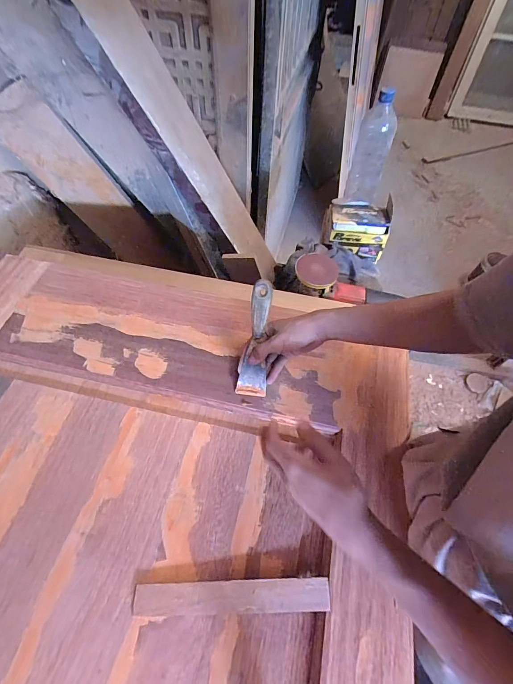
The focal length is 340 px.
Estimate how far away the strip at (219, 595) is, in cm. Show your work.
Opposite edges: (133, 601), (330, 595)
True span across the line of sight ≈ 23.8 cm
Apparent span = √((330 − 133)² + (601 − 595)²) = 197 px
Distance = focal length × true span / apparent span = 340 × 23.8 / 197 = 41.1 cm
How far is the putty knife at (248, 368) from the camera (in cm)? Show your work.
Opposite edges: (263, 279), (250, 396)
True span across the line of sight ≈ 18.4 cm
Apparent span = √((263 − 250)² + (396 − 279)²) = 118 px
Distance = focal length × true span / apparent span = 340 × 18.4 / 118 = 53.0 cm
